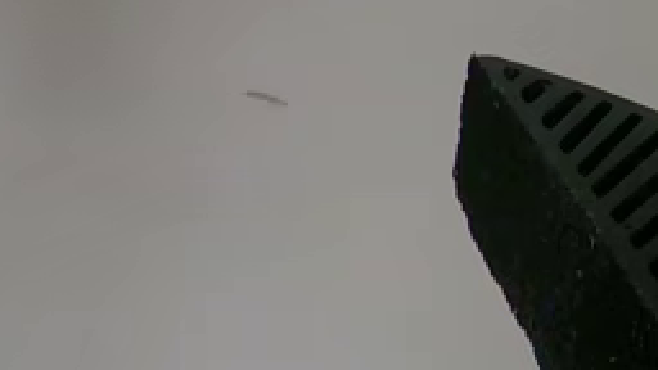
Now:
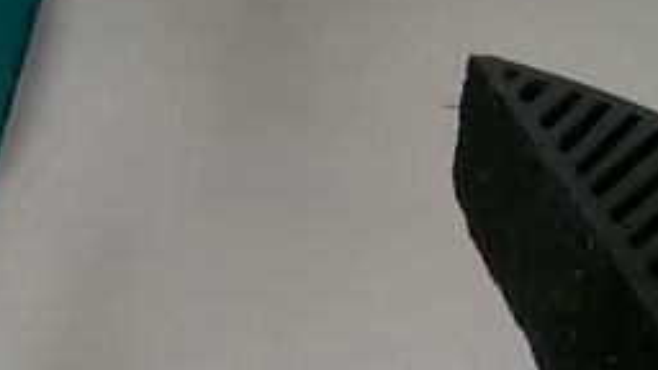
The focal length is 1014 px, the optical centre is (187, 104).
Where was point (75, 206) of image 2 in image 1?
out of view
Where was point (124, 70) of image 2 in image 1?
out of view
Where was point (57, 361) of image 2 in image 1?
out of view
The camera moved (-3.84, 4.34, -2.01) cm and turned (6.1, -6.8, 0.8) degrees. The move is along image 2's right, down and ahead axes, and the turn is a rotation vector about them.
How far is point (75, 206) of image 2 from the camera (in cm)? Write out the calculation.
In image 1: out of view, so can't triangulate
Depth ≈ 65.4 cm
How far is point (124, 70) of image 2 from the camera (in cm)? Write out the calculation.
In image 1: out of view, so can't triangulate
Depth ≈ 66.1 cm
